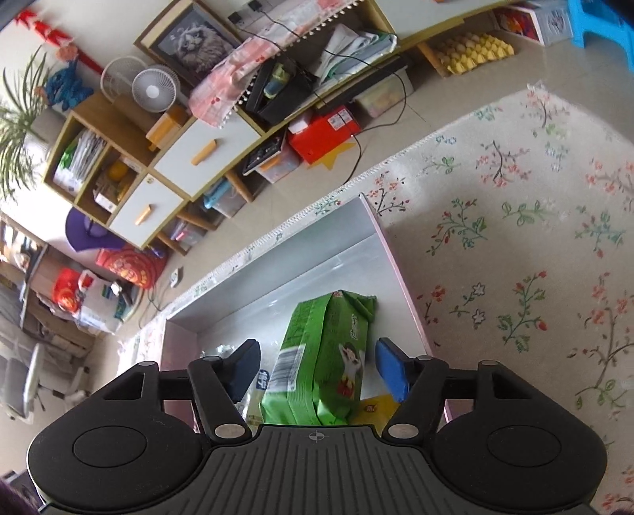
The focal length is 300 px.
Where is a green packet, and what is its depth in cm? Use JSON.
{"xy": [313, 387], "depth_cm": 14.0}
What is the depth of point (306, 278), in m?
0.264
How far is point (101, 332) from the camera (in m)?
1.643
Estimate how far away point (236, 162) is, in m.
0.944
